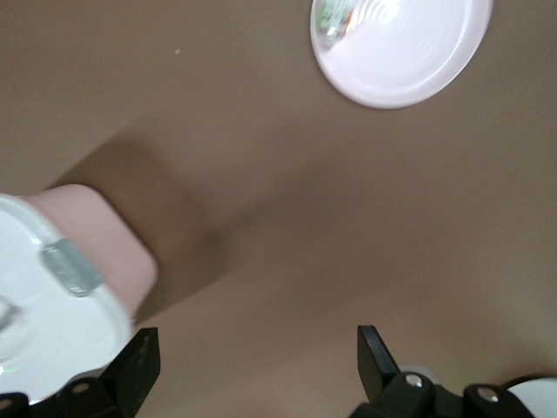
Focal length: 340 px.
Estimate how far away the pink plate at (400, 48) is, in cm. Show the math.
True size ≈ 17.4 cm
Edges: (314, 54), (473, 54)
Size in the image = 473 − 314 = 159 px
Depth = focal length × true size ÷ size in the image = 340 × 17.4 ÷ 159 = 37.2 cm
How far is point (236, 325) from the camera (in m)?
0.553
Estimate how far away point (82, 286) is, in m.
0.363
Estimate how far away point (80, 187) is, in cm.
46.8
